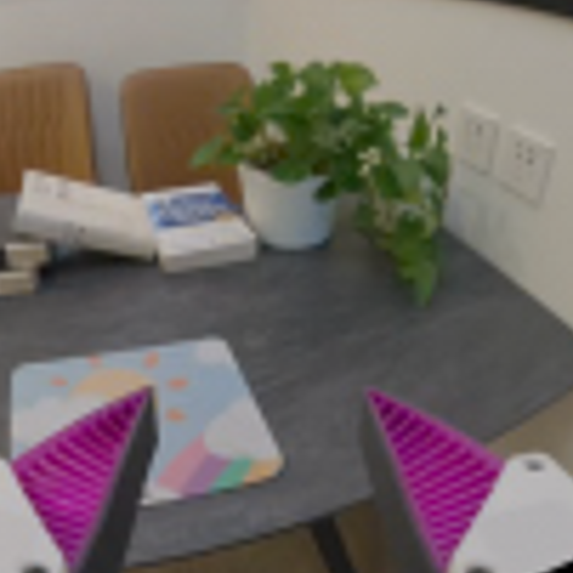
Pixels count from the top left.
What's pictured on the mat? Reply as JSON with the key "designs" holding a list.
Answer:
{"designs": ["sun", "clouds", "rainbow"]}
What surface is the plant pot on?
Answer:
The plant pot is on a dark grey table.
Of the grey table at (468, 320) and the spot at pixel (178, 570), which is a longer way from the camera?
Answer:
The spot at pixel (178, 570)
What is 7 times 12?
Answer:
84
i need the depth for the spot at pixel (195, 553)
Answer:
About 0.368 metres
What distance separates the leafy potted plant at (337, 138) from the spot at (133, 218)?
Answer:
About 0.335 metres
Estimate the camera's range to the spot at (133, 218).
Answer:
About 0.726 metres
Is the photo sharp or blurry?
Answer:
Rather blurry
